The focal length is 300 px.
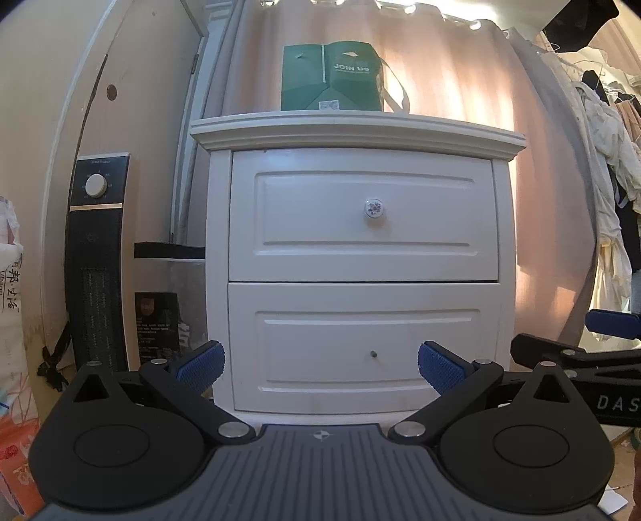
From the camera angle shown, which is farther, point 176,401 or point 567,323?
point 567,323

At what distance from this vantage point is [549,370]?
76 mm

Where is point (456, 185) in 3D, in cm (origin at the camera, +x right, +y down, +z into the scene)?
(20.2, -12.8, 40.0)

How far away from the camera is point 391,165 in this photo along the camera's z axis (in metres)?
0.399

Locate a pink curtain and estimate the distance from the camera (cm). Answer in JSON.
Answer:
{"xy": [460, 72], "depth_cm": 86.5}

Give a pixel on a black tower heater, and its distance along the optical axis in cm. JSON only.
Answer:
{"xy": [98, 261], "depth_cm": 38.5}

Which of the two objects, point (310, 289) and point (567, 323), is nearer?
point (310, 289)

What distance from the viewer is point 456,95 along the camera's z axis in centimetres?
82.6

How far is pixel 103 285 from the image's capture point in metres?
0.391

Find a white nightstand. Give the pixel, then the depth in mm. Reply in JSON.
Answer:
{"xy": [360, 132], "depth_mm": 377}

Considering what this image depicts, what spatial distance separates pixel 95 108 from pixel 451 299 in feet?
2.655

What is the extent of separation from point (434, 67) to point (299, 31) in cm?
51.4

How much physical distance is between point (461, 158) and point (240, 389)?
475 millimetres

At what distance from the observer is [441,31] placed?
0.847m

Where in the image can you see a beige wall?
(48, 100)

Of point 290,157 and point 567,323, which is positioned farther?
point 567,323

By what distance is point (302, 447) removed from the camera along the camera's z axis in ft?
0.182

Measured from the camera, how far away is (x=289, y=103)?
44.1 cm

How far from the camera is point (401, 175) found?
0.400 metres

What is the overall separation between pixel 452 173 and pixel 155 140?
2.729ft

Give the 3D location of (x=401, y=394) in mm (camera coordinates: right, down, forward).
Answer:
(115, 176, 396)
